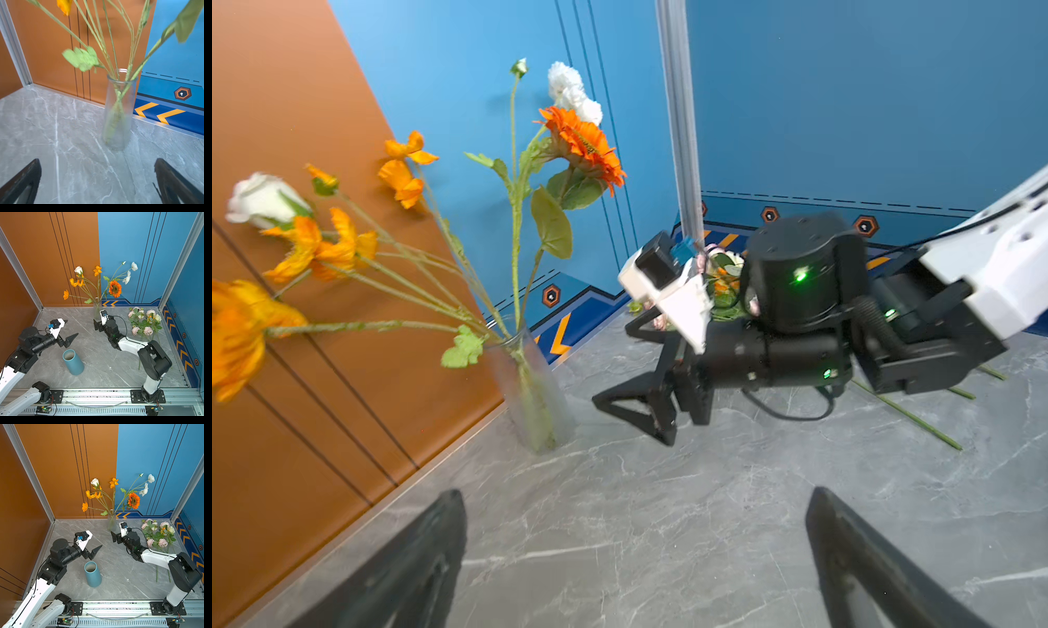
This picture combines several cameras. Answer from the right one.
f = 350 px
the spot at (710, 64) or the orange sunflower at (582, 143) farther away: The spot at (710, 64).
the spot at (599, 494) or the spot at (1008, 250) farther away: The spot at (599, 494).
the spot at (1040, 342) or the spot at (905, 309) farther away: The spot at (1040, 342).
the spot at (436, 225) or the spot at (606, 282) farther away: The spot at (606, 282).
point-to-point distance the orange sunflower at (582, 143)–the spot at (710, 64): 554 mm.
